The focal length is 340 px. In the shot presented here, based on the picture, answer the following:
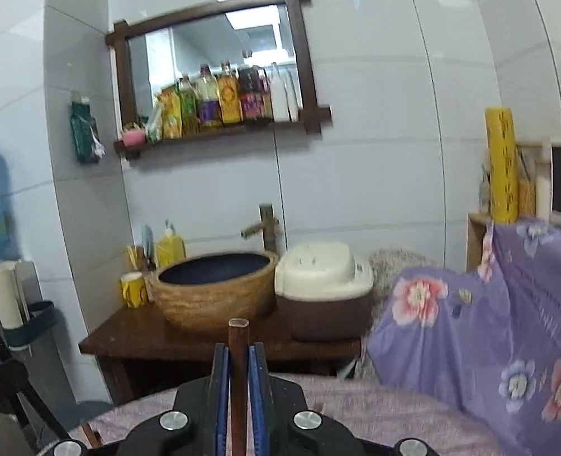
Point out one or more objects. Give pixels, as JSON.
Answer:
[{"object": "brown chopstick", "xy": [238, 453]}]

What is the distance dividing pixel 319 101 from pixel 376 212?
0.43 meters

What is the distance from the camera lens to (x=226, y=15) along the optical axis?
1.09 metres

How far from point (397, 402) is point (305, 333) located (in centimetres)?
30.1

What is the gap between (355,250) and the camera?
1.21m

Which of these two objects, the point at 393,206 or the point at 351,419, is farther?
the point at 393,206

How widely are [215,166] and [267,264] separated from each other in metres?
0.41

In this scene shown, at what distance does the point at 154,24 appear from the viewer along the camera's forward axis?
1060 millimetres

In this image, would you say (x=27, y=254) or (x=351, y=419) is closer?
(x=351, y=419)

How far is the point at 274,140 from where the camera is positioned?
115.9 cm

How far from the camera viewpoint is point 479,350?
2.291ft

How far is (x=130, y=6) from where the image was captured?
3.590ft

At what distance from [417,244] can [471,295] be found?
1.488 ft

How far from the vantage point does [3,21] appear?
2.388ft

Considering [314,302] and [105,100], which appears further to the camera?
[105,100]

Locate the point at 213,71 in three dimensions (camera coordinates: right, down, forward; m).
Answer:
(-0.214, -0.547, 1.086)

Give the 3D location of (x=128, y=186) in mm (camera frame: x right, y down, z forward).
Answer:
(-575, -169, 1222)

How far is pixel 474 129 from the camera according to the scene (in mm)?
1089
